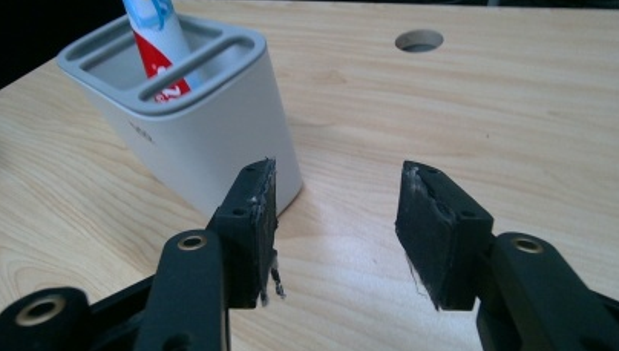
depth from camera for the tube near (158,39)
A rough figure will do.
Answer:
0.19 m.
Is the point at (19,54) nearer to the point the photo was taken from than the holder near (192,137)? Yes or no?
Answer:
No.
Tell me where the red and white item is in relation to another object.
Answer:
It is in the grey and white holder.
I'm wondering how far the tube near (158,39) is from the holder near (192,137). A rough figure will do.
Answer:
0.07 m.
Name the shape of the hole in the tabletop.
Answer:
Round
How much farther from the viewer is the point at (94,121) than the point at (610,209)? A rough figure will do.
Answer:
0.18 m.
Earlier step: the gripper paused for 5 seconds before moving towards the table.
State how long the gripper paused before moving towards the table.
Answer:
5 seconds
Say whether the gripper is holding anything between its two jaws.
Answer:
No, there is nothing held between the jaws.
